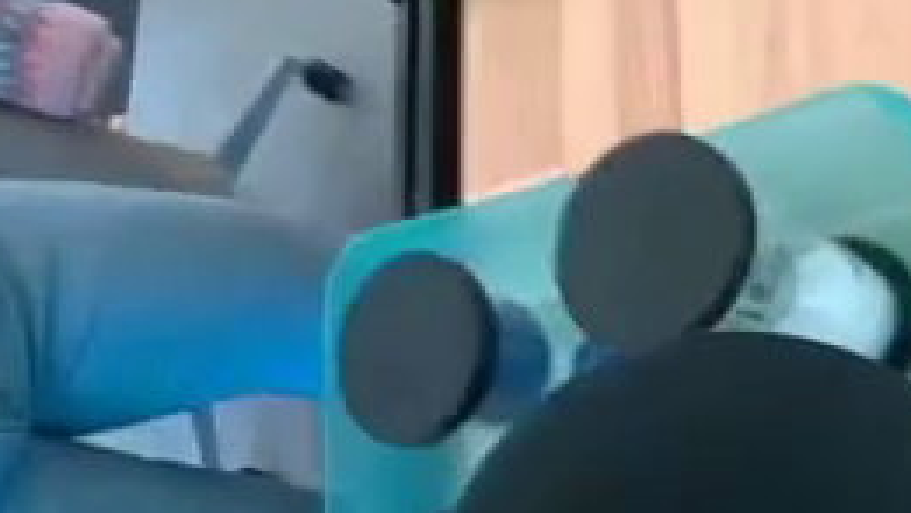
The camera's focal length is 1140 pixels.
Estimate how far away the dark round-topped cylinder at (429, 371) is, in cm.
26.9
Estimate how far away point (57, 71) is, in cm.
126.1
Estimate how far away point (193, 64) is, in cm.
198.6
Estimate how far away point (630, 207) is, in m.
0.235
